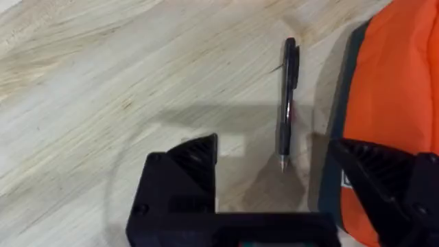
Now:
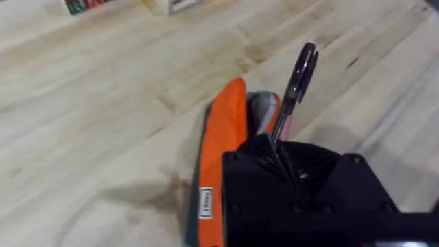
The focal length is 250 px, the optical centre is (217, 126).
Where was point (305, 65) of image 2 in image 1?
moved
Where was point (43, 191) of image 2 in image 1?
[155, 129]
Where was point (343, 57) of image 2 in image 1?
out of view
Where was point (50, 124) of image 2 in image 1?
[157, 52]
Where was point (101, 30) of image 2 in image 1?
out of view
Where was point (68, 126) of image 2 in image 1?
[176, 55]
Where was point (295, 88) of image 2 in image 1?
moved
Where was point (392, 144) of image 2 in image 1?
out of view
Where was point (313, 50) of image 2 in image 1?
moved
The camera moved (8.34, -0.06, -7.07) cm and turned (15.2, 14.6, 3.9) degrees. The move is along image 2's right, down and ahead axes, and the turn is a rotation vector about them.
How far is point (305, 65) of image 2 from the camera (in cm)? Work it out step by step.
Match in image 1: it moved, so can't triangulate
Depth by eye ≈ 20.5 cm
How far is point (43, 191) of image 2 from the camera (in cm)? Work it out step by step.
Match in image 1: (155, 129)
Lens distortion: small
Without the rotation = (155, 129) rotated by (-15.2, -14.6, -3.9) degrees = (79, 209)
Parallax in x = 79 - 43 = 36 px
Pixels from centre = 79 - 217 = -138 px
Depth = (focal length · move right - pixels from centre · move ahead) / parallax = (250 · 8.34 - (-138) · (-7.07)) / 36 = (2085 - 975.66) / 36 = 1109.34 / 36 = 30.8 cm
